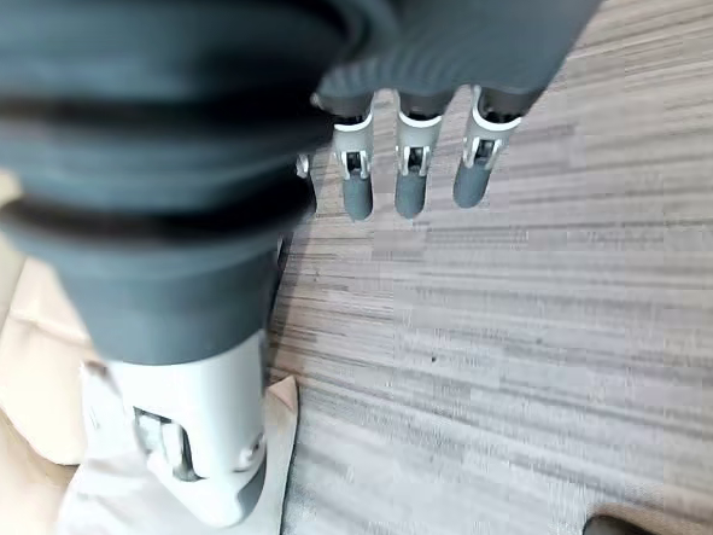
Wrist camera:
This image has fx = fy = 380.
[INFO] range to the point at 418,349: 74.6cm
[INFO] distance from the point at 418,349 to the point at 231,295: 71.4cm
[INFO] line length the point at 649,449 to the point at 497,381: 20.6cm
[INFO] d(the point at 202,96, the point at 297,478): 89.5cm
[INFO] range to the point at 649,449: 51.2cm
